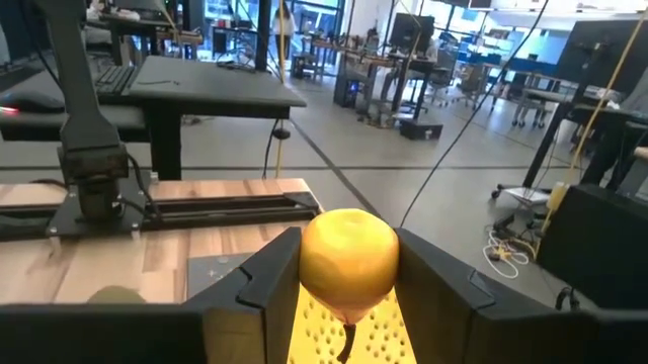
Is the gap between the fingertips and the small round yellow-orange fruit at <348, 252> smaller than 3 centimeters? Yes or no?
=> yes
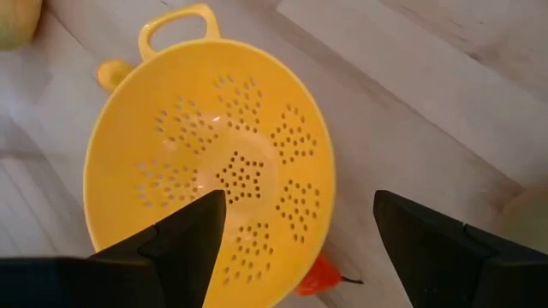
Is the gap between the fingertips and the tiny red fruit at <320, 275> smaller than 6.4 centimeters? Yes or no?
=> no
